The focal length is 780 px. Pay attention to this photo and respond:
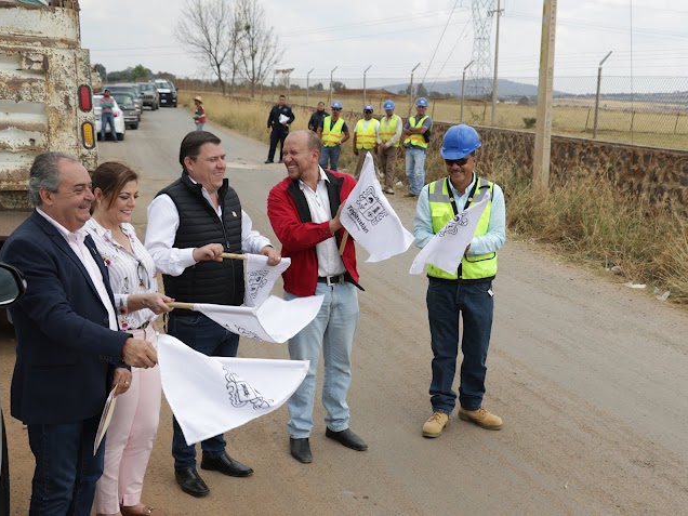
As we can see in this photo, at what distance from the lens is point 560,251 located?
411 inches

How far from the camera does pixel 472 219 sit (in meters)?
4.78

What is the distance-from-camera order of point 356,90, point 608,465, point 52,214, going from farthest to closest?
point 356,90
point 608,465
point 52,214

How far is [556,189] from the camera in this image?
11582mm

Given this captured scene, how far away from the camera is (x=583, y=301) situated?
8.35 metres

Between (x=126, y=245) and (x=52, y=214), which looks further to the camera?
(x=126, y=245)

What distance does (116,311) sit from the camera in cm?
360

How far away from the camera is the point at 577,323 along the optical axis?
24.9 feet

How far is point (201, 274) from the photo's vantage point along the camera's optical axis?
421cm

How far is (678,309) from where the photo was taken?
8020mm

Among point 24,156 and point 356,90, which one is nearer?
point 24,156

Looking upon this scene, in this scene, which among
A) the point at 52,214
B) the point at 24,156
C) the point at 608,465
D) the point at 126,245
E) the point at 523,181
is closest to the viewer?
the point at 52,214

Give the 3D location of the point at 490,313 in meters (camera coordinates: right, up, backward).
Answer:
(0.97, -0.37, -5.19)

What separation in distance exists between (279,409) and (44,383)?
263 centimetres

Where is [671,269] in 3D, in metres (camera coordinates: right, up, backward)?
(3.69, -0.13, -8.83)

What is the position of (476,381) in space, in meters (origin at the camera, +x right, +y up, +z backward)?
(0.90, -0.84, -5.34)

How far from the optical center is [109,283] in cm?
354

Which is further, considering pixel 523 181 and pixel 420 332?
pixel 523 181

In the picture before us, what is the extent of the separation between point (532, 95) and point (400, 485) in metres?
22.6

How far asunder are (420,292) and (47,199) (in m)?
5.86

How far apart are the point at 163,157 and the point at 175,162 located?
151cm

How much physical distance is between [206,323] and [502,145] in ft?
35.9

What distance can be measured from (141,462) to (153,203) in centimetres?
135
